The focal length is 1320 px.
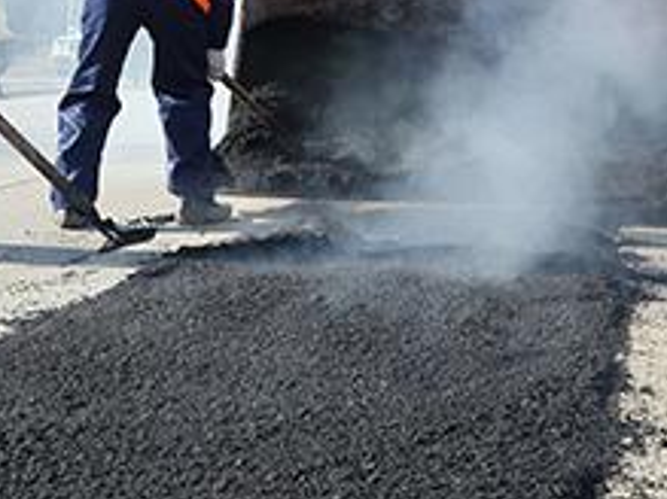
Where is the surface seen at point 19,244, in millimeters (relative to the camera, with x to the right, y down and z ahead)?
(-1049, -17, 4546)

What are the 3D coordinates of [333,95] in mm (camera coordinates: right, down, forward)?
(4, -684, 5874)

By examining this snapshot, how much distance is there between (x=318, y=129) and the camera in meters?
5.83

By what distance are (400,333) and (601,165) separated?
2.73m

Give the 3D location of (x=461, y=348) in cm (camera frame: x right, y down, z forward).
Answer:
(29, 22, 299)

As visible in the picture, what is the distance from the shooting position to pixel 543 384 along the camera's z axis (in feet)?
8.79

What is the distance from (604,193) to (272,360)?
9.39 ft

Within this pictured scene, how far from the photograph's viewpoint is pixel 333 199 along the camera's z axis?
5.53 meters

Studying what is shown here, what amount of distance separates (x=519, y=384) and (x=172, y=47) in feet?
8.77

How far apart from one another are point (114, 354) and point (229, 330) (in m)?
0.32

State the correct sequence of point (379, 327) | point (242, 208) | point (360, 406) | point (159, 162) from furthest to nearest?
point (159, 162)
point (242, 208)
point (379, 327)
point (360, 406)

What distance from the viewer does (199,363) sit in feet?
9.35

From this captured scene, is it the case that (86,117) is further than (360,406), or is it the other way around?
(86,117)

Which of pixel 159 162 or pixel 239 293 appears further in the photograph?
pixel 159 162

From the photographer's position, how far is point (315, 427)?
2.40 m

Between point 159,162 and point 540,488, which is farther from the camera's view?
point 159,162

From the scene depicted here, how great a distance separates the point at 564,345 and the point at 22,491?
1.38 metres

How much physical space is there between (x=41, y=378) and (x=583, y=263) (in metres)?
1.91

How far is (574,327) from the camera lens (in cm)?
320

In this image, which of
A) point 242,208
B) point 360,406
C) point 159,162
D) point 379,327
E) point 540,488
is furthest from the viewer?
point 159,162

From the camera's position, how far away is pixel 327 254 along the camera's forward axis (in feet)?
13.7

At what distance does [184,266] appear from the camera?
3997 mm

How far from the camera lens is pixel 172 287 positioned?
3.63 m
